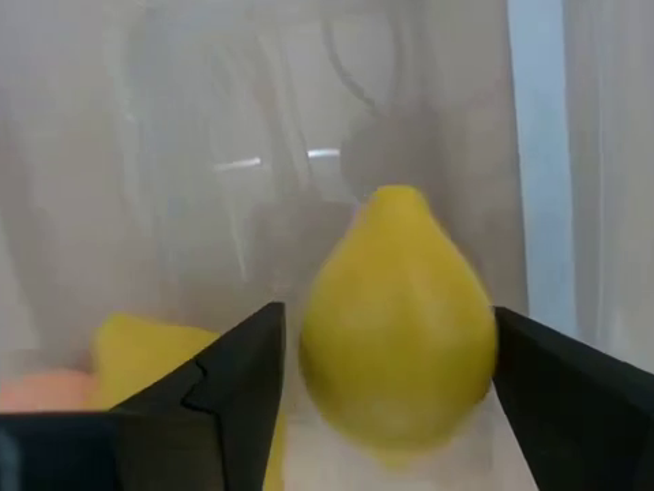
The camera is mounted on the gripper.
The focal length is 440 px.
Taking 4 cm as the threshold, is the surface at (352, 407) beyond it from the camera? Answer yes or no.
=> yes
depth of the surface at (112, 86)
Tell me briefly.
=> Measured from the camera, the surface at (112, 86) is 12.6 cm away.
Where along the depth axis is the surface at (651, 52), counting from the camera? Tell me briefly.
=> The surface at (651, 52) lies at roughly 10.2 cm from the camera.
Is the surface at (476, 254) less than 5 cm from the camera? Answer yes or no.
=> no
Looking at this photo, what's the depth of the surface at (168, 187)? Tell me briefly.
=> The z-distance from the camera to the surface at (168, 187) is 12.9 cm.
